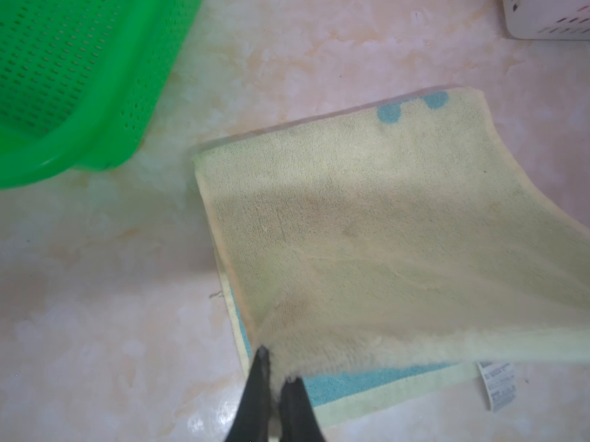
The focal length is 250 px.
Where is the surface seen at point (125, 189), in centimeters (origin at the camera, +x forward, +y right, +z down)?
(19.5, -14.2, -2.5)

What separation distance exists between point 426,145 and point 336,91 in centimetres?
9.1

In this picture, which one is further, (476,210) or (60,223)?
(476,210)

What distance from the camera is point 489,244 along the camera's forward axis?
21.2 centimetres

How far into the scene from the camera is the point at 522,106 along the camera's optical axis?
0.848 ft

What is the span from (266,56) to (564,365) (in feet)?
1.189

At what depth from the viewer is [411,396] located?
21.0cm

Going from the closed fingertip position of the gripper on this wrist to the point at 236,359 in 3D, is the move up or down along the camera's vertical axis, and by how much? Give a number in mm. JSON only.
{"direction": "down", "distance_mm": 53}

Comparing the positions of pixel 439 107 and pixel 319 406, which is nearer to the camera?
pixel 319 406

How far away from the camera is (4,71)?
7.31 inches

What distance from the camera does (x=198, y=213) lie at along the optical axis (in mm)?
201

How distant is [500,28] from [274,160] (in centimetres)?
26.4

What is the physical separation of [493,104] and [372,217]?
0.544 ft

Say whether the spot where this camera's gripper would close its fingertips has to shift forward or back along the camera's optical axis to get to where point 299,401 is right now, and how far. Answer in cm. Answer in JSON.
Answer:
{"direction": "back", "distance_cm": 2.6}

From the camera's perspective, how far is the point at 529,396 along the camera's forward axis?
227 millimetres

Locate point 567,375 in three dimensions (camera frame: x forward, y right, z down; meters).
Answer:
(0.234, 0.229, 0.123)

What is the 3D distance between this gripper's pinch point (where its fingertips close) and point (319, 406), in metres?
0.138

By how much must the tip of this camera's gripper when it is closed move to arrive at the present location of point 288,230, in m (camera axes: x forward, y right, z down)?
(0.105, 0.003, -0.043)

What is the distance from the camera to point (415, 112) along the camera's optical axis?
232 mm

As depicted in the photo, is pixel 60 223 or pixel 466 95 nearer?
pixel 60 223

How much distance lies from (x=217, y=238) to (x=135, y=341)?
0.322 feet

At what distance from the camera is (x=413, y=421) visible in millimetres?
210

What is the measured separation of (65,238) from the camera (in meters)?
0.184

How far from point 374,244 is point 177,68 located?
223mm

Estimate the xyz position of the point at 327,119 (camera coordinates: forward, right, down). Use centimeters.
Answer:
(22.0, 2.7, -8.3)
